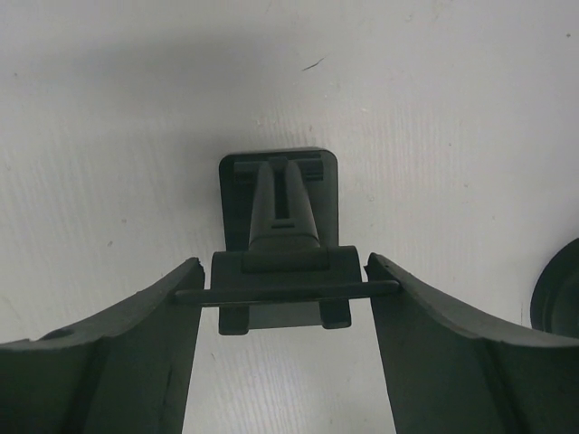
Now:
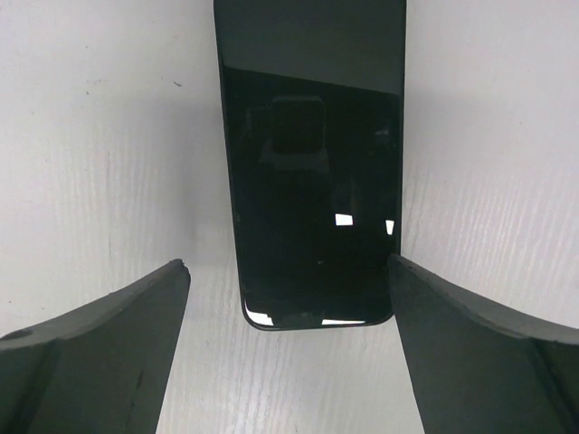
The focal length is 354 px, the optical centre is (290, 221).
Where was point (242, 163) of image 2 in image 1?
out of view
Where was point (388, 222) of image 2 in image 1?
out of view
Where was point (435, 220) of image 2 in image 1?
out of view
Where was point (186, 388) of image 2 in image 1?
out of view
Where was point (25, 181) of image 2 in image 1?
out of view
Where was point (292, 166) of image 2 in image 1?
out of view
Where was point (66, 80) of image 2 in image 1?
out of view
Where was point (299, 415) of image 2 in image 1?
out of view
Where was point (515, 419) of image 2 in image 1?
on the gripper
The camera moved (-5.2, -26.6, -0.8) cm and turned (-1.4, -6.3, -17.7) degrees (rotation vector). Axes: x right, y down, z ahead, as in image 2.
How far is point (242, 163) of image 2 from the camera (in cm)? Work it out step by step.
Same point in image 1: out of view, so can't triangulate
Estimated depth: about 15.0 cm
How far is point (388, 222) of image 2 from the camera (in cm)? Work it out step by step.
Same point in image 1: out of view, so can't triangulate
Estimated depth: about 15.5 cm
